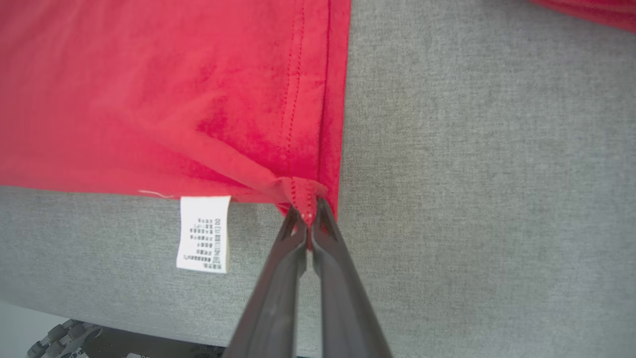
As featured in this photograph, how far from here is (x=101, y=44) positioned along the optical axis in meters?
0.128

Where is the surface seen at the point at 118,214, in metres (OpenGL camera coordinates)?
(-0.113, -0.021, -0.136)

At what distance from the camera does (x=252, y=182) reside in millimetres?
112

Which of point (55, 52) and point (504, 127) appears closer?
point (504, 127)

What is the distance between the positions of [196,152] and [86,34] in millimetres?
97

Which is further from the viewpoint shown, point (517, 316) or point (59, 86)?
point (59, 86)

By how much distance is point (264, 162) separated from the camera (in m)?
0.117

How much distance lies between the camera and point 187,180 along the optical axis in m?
0.125

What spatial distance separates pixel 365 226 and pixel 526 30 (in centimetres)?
11.2

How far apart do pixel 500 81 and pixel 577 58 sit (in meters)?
0.035

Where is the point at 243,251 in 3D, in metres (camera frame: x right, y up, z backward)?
(-0.037, -0.038, -0.125)

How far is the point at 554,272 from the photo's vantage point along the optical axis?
10.7 cm

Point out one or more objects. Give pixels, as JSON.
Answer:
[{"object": "white care label", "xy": [203, 233]}]

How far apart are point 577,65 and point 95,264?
0.900 feet

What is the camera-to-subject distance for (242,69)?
0.392ft

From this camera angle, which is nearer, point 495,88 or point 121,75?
point 495,88

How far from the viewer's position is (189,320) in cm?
14.3

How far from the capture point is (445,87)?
107 millimetres
